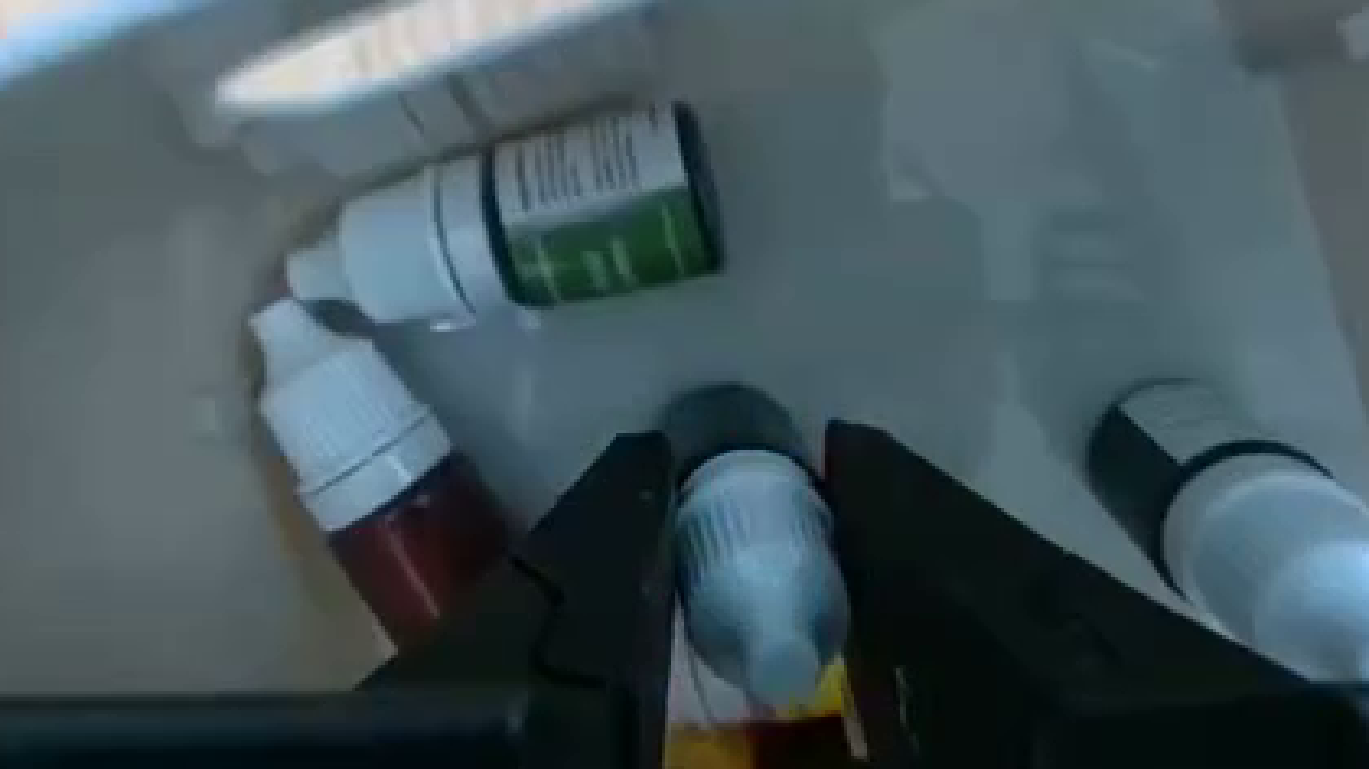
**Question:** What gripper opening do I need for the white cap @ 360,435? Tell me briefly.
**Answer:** Width-wise, the white cap @ 360,435 comes in at 1.5 centimeters.

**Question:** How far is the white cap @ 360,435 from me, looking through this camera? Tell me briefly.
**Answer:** The white cap @ 360,435 lies at roughly 11.9 centimeters from the camera.

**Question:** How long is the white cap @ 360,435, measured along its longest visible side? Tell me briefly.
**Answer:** Tip to tip, the white cap @ 360,435 measures about 2.6 centimeters.

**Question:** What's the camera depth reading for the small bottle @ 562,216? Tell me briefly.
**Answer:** The small bottle @ 562,216 has a depth from the camera of 11.2 centimeters.

